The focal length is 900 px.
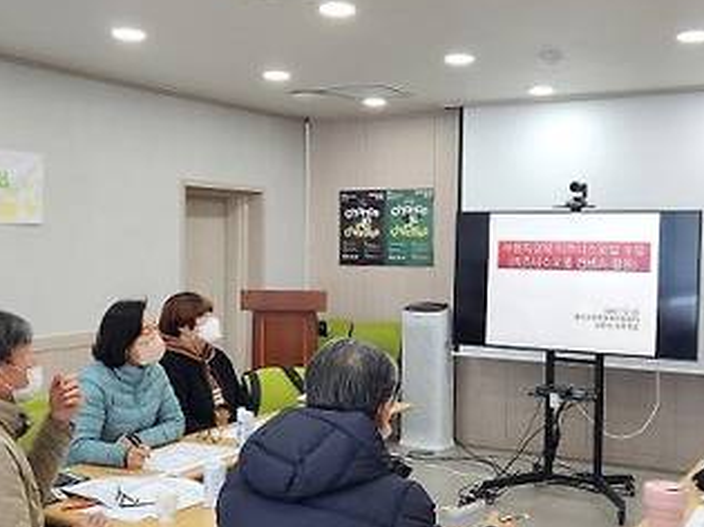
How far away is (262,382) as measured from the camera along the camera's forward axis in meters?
4.39

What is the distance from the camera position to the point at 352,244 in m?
7.24

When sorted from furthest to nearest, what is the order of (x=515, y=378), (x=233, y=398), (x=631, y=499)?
(x=515, y=378) → (x=631, y=499) → (x=233, y=398)

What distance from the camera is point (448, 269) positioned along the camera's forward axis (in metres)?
6.83

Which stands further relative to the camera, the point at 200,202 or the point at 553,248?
the point at 200,202

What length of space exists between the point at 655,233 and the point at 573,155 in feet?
3.18

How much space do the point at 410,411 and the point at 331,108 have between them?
91.6 inches

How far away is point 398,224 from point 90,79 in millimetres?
2569

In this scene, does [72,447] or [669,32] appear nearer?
[72,447]

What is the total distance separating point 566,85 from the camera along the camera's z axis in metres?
5.65

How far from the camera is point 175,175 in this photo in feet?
20.2

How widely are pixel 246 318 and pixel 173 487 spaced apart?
4.16 meters

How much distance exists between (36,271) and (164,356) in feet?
5.58

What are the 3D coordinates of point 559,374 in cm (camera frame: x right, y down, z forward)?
(146, 78, 628)

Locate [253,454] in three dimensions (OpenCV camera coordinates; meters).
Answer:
(-0.19, 0.38, 1.79)

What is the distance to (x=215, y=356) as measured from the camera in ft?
13.6

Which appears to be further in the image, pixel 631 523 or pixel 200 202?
pixel 200 202

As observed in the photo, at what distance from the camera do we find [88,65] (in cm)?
525

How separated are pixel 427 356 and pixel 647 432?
1.57m

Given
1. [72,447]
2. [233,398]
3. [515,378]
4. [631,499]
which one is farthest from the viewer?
[515,378]

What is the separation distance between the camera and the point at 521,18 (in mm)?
4036

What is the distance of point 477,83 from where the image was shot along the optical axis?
18.5 ft

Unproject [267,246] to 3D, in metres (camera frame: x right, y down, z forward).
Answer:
(-0.65, -0.13, 7.01)
